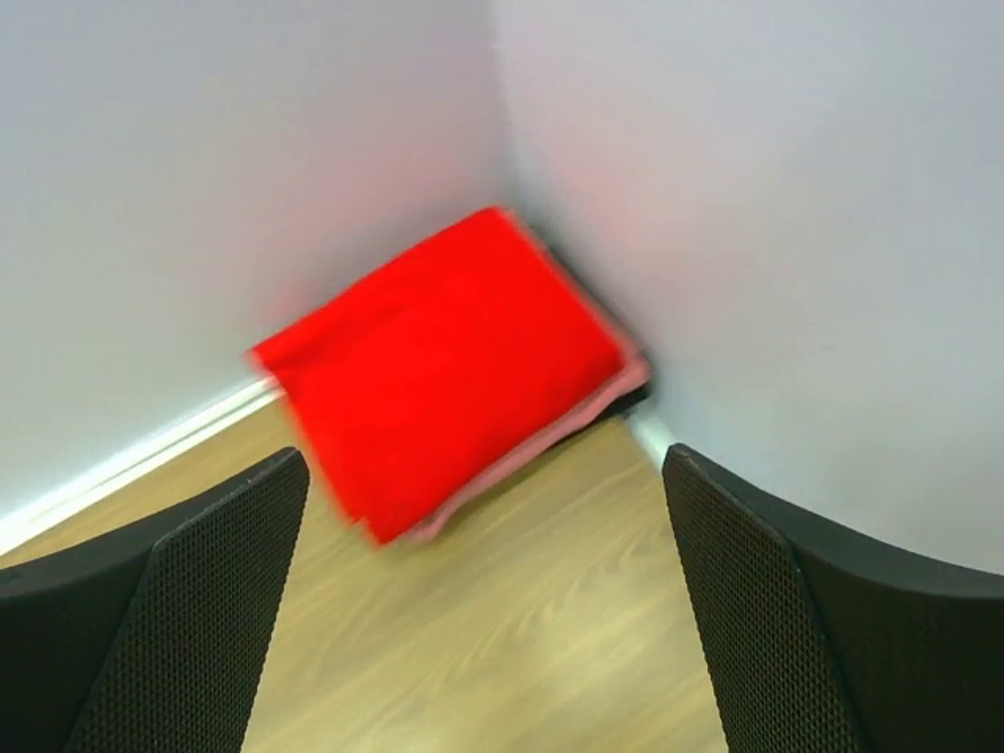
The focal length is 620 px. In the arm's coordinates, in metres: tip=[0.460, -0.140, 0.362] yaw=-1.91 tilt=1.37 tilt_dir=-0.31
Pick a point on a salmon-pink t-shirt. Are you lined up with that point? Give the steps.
Salmon-pink t-shirt: pixel (542, 446)
Spot straight below the gripper: (568, 628)
Error right in the image ≈ -0.010 m
Error up in the image ≈ 0.128 m
Image right, in the arm's axes = (cos(yaw), sin(yaw)) = (cos(-1.91), sin(-1.91)) = (-0.333, -0.943)
Image up, in the arm's axes = (-sin(yaw), cos(yaw)) = (0.943, -0.333)
Move = error right * image right + error up * image up = -0.010 * (-0.333, -0.943) + 0.128 * (0.943, -0.333) = (0.124, -0.033) m
Goal = tip + move = (0.460, -0.140) + (0.124, -0.033) = (0.584, -0.173) m
Length of the move = sqrt(0.124^2 + (-0.033)^2) = 0.128 m
Lined up (within 0.02 m)? 0.128 >= 0.02, so no
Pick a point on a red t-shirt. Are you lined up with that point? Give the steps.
Red t-shirt: pixel (447, 369)
Spot straight below the gripper: (568, 628)
Error right in the image ≈ -0.076 m
Error up in the image ≈ 0.180 m
Image right, in the arm's axes = (cos(yaw), sin(yaw)) = (cos(-1.91), sin(-1.91)) = (-0.333, -0.943)
Image up, in the arm's axes = (-sin(yaw), cos(yaw)) = (0.943, -0.333)
Move = error right * image right + error up * image up = -0.076 * (-0.333, -0.943) + 0.180 * (0.943, -0.333) = (0.195, 0.012) m
Goal = tip + move = (0.460, -0.140) + (0.195, 0.012) = (0.655, -0.128) m
Length of the move = sqrt(0.195^2 + 0.012^2) = 0.195 m
Lined up (within 0.02 m)? 0.195 >= 0.02, so no
